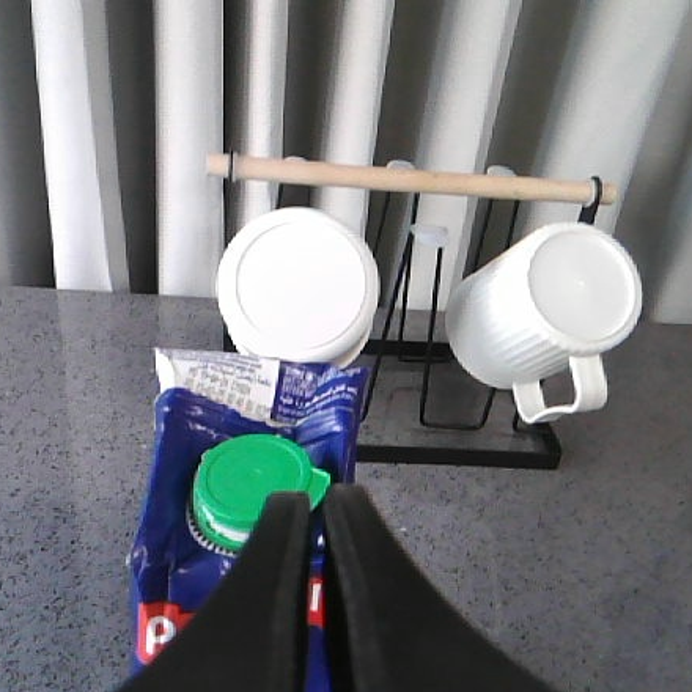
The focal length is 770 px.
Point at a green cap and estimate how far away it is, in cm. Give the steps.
Pixel: (249, 467)
Opposite edges: (195, 515), (305, 454)
Span in the image = √((305 − 195)² + (515 − 454)²) = 126 px
Actual span ≈ 3.2 cm
Depth = focal length × actual span ÷ span in the image = 770 × 3.2 ÷ 126 = 19.6 cm
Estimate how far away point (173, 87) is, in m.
0.532
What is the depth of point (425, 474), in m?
0.489
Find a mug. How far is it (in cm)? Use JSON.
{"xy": [557, 299], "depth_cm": 40.6}
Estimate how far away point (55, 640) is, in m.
0.367
